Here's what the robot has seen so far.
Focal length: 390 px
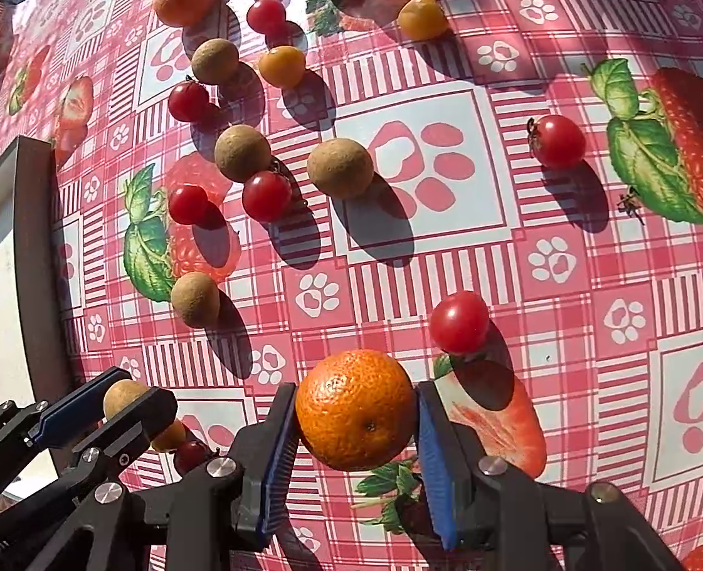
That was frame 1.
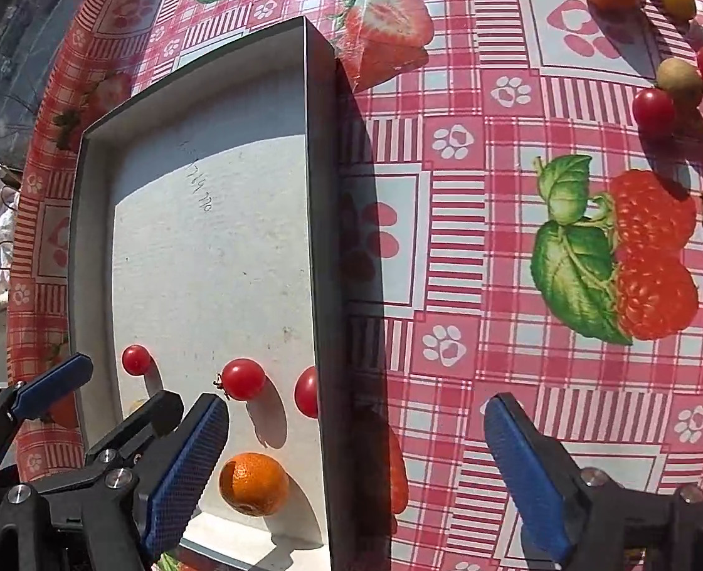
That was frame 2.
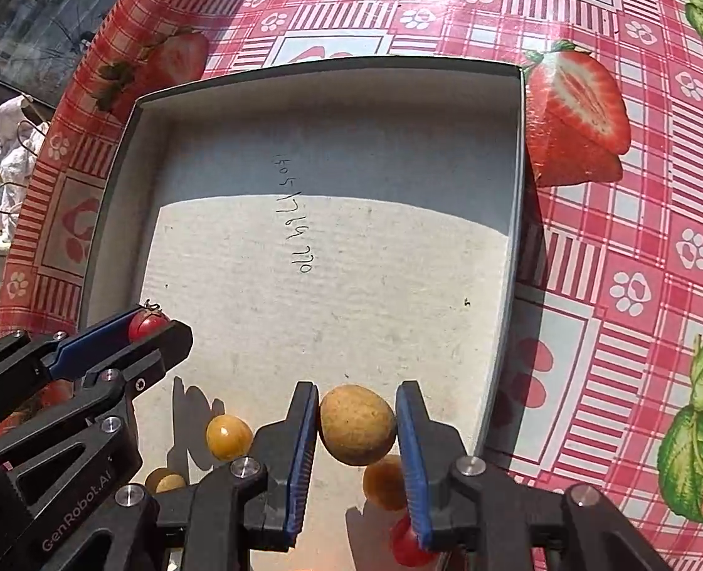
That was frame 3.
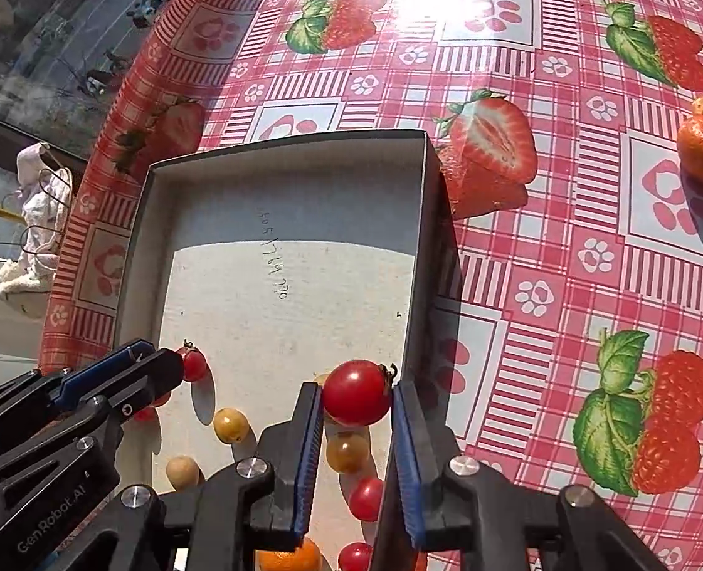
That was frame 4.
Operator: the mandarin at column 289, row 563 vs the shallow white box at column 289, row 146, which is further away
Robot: the shallow white box
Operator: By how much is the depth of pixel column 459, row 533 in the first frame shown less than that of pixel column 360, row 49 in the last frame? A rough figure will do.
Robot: 189 mm
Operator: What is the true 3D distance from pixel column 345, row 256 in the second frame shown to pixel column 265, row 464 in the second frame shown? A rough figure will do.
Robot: approx. 112 mm
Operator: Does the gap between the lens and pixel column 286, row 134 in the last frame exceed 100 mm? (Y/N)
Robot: Y
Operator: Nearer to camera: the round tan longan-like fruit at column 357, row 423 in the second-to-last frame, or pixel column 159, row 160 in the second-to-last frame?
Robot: the round tan longan-like fruit at column 357, row 423 in the second-to-last frame
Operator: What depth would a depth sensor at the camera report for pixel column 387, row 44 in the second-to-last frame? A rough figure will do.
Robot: approx. 180 mm
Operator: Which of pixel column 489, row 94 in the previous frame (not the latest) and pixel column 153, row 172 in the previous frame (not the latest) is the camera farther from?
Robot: pixel column 153, row 172 in the previous frame (not the latest)
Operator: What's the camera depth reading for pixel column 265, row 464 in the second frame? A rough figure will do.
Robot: approx. 176 mm
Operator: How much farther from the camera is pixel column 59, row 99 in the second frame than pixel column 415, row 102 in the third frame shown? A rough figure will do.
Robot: 84 mm
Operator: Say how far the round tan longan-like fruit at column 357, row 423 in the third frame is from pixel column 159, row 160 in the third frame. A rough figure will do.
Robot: approx. 196 mm
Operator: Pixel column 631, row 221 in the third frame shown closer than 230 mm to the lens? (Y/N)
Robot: Y
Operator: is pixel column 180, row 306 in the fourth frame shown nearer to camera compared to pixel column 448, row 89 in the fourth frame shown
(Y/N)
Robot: N
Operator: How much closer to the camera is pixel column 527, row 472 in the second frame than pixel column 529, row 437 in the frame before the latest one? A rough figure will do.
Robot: 56 mm
